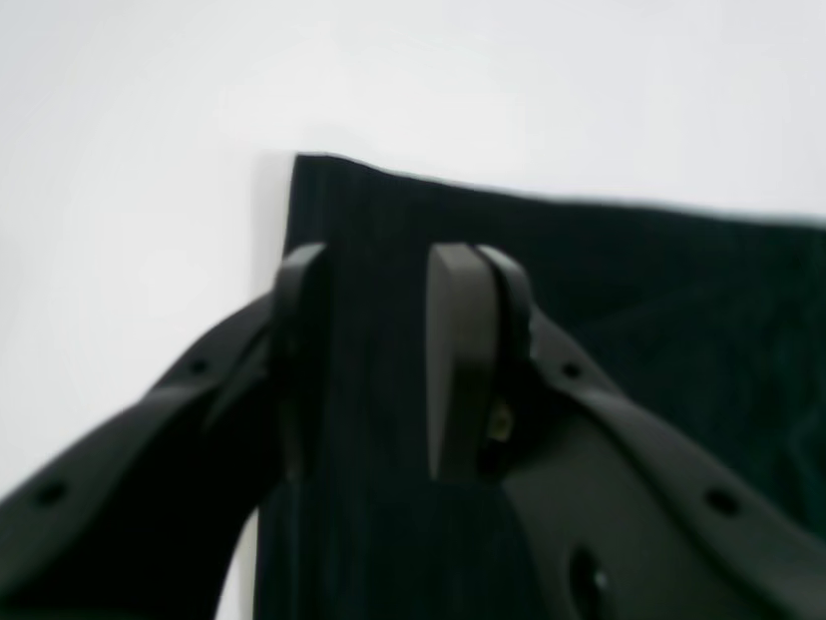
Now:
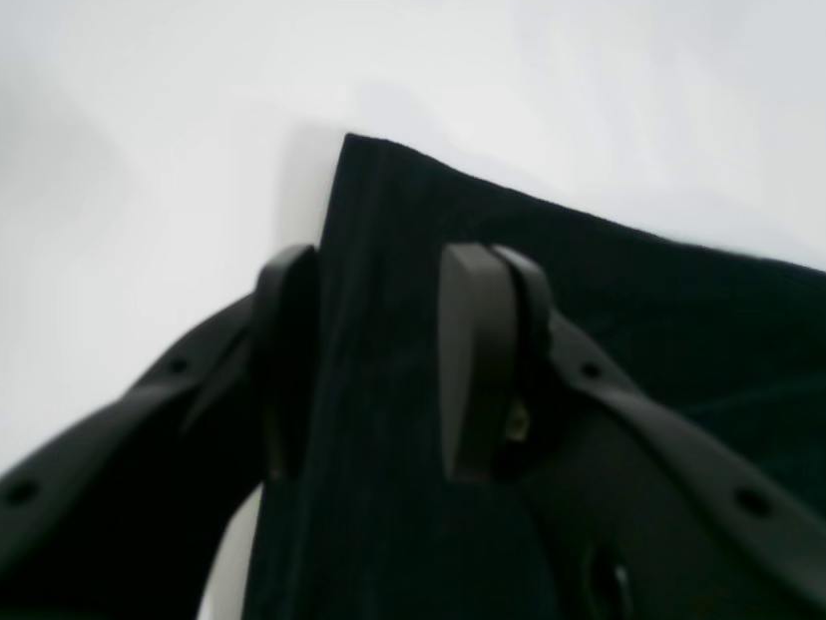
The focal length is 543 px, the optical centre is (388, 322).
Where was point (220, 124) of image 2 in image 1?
[205, 154]
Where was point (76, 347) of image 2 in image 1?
[110, 327]
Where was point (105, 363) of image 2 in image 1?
[133, 336]
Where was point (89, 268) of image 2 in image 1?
[115, 268]
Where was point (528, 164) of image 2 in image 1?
[442, 153]
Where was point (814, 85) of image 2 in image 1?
[660, 68]
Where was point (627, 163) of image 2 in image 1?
[521, 143]
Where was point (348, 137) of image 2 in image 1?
[297, 157]
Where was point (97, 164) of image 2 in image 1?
[115, 194]
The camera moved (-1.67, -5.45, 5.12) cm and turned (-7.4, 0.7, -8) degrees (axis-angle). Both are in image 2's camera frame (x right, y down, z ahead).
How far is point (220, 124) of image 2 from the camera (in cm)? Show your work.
Match in image 1: (205, 154)
Lens distortion: small
Corrected for the turn = (205, 154) rotated by (7.4, -0.7, 8) degrees = (219, 46)
Parallax in y = 46 - 124 = -78 px
Pixels from centre = 46 - 322 = -276 px
Depth = (focal length * move down - pixels from centre * move ahead) / parallax = (543 * (-5.45) - (-276) * 5.12) / (-78) = (-2959.35 - (-1413.12)) / (-78) = -1546.23 / (-78) = 19.8 cm
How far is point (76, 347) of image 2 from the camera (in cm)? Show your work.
Match in image 1: (110, 327)
Lens distortion: small
Corrected for the turn = (110, 327) rotated by (7.4, -0.7, 8) degrees = (105, 216)
Parallax in y = 216 - 347 = -131 px
Pixels from centre = 216 - 322 = -106 px
Depth = (focal length * move down - pixels from centre * move ahead) / parallax = (543 * (-5.45) - (-106) * 5.12) / (-131) = (-2959.35 - (-542.72)) / (-131) = -2416.63 / (-131) = 18.4 cm
